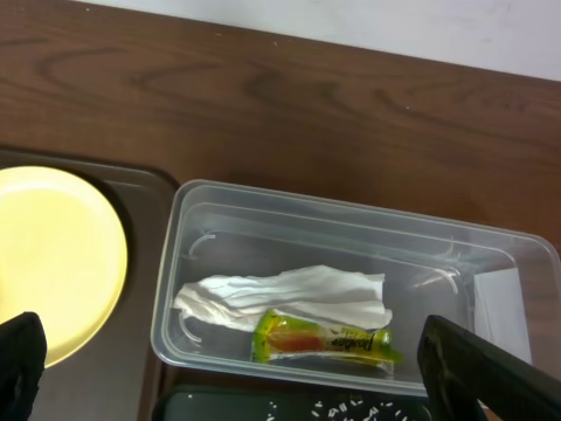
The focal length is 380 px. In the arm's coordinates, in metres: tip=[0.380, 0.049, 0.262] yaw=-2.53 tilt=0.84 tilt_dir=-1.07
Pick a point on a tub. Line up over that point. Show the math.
Tub: at (359, 211)
Where the gripper would land: (196, 360)
Error right in the image: about 0.123 m
Error up in the image: about 0.111 m
Image right, in the arm's axes = (cos(yaw), sin(yaw)) = (cos(-2.53), sin(-2.53)) = (-0.819, -0.574)
Image up, in the arm's axes = (-sin(yaw), cos(yaw)) = (0.574, -0.819)
Move = error right * image right + error up * image up = 0.123 * (-0.819, -0.574) + 0.111 * (0.574, -0.819) = (-0.037, -0.162) m
New position = tip + move = (0.380, 0.049) + (-0.037, -0.162) = (0.343, -0.113) m
Length of the move = sqrt((-0.037)^2 + (-0.162)^2) = 0.166 m
Lined up before the move (within 0.02 m)? 0.166 >= 0.02, so no
